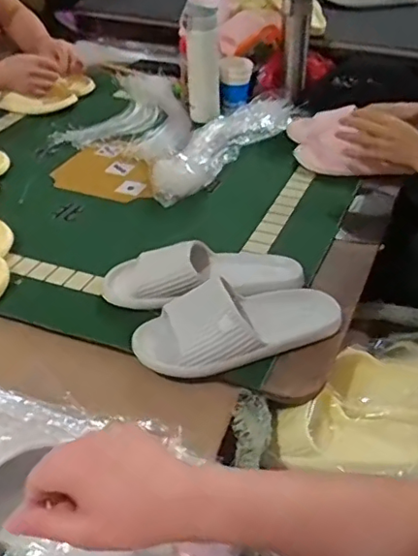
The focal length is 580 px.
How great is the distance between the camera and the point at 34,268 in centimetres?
87.4

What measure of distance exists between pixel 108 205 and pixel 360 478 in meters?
0.719

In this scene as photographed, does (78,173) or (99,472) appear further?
(78,173)

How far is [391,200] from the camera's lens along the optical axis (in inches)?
40.28

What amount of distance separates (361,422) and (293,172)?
54.5 centimetres

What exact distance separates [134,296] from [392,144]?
520 mm

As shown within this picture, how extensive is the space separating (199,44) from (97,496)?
3.339 ft

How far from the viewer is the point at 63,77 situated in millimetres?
1401

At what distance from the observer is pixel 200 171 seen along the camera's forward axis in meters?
0.978

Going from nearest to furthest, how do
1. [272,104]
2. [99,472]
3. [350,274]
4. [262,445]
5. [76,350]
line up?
[99,472], [262,445], [76,350], [350,274], [272,104]

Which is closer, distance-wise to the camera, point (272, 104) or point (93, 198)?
point (93, 198)

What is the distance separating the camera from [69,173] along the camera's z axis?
110.2cm

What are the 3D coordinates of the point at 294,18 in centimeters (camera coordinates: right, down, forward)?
(18.8, -56.5, 130.8)

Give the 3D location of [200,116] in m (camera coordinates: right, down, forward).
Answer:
(-0.017, -0.343, 1.271)

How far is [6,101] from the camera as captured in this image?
1345mm

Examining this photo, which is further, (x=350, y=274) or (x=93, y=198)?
(x=93, y=198)

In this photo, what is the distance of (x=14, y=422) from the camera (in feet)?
1.861

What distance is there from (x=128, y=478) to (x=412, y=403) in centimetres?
39.8

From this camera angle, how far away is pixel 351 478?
0.422 m

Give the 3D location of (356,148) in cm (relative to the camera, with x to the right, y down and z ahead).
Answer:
(25.8, -22.5, 101.8)

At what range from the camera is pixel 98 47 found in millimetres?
1669

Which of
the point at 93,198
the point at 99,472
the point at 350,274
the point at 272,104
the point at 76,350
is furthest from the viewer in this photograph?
the point at 272,104

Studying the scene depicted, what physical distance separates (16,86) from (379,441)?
1.076 metres
